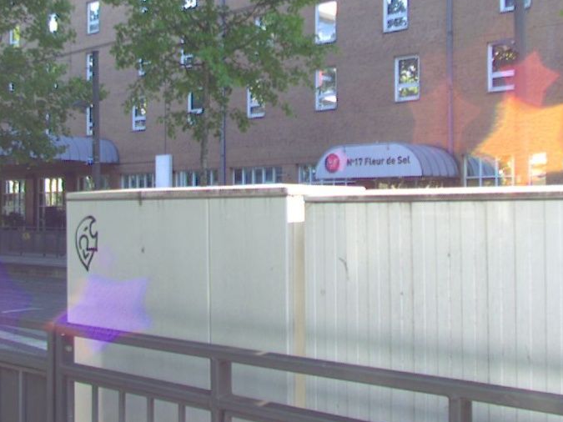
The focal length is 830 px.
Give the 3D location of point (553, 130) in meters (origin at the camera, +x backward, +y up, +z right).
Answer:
(-29.15, 2.67, 9.18)

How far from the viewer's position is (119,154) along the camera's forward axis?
43.4 metres

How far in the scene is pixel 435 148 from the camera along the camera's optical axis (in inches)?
1254

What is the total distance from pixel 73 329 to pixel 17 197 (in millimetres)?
40342

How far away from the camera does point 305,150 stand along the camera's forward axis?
35.7 meters

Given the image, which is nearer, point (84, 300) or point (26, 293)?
point (84, 300)

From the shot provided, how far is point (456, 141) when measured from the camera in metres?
31.4

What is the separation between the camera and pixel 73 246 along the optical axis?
3.03m

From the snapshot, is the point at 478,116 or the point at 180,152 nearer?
the point at 478,116

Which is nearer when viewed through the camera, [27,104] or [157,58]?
[157,58]

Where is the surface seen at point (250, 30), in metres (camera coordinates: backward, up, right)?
(-19.82, 4.19, -0.76)

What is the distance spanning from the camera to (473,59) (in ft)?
101

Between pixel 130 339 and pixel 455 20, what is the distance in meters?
23.7

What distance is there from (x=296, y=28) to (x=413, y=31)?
13896mm

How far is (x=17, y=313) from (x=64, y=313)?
760mm

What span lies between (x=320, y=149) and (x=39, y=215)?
825 inches

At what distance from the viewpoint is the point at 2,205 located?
167 feet

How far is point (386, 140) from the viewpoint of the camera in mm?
33270

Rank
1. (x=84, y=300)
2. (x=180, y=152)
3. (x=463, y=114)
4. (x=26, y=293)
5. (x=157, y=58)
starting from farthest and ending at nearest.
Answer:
(x=180, y=152) → (x=463, y=114) → (x=157, y=58) → (x=26, y=293) → (x=84, y=300)

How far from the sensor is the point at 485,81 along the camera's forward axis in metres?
30.7

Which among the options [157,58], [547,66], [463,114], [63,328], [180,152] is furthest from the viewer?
[180,152]

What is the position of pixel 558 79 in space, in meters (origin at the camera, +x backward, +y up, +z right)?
(-29.03, 4.34, 9.31)

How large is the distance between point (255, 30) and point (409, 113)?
554 inches
